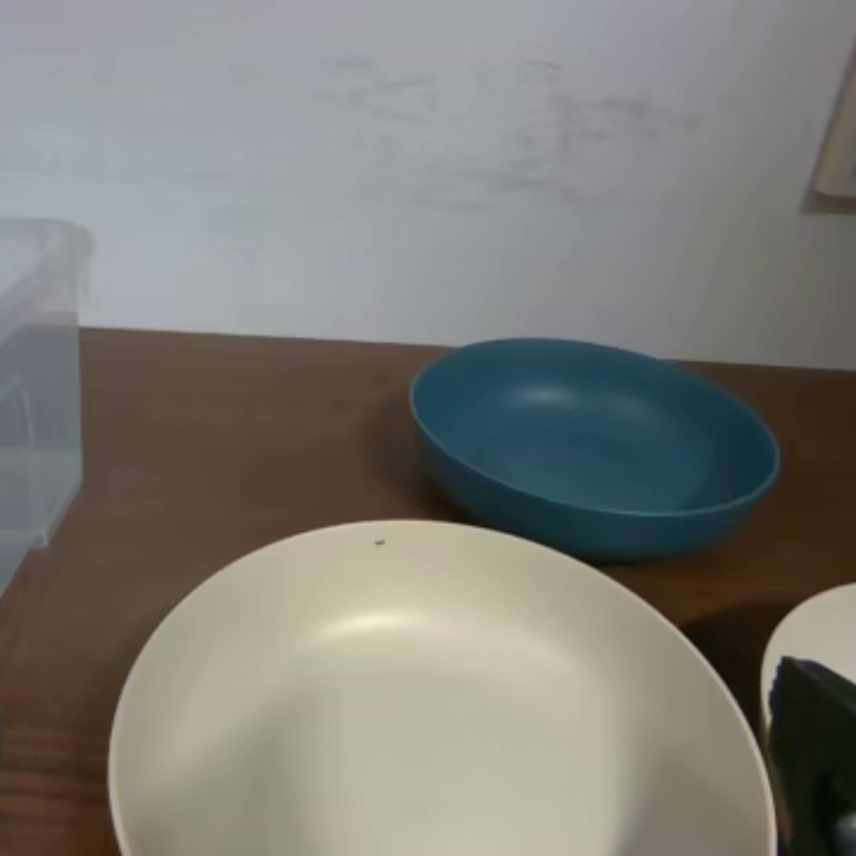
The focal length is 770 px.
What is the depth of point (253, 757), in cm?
28.0
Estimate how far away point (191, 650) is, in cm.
28.4
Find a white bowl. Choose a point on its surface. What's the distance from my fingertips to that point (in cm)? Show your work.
Where the fingertips would meet: pixel (362, 708), depth: about 9.5 cm
White bowl: pixel (410, 693), depth: about 31.1 cm
Forward = object depth - fingertip depth = 31.1 - 9.5 = 21.6 cm
Right of the fingertips: about 1.9 cm
Down from the fingertips: about 7.3 cm
Distance = sqrt(forward^2 + right^2 + down^2) = sqrt(21.6^2 + 1.9^2 + 7.3^2) = 22.9 cm
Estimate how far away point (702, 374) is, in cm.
61.4
